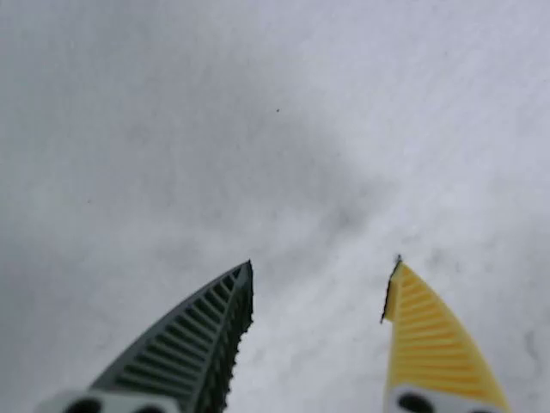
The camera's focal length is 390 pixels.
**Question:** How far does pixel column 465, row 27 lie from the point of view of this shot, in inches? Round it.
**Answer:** Around 5 inches.

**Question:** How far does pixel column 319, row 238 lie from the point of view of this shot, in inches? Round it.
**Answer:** Around 5 inches.

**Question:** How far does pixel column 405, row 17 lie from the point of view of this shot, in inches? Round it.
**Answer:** Around 5 inches.

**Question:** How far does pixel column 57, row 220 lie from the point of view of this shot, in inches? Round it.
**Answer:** Around 5 inches.

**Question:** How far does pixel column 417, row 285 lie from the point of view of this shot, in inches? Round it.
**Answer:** Around 5 inches.

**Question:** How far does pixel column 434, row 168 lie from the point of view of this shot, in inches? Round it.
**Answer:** Around 5 inches.

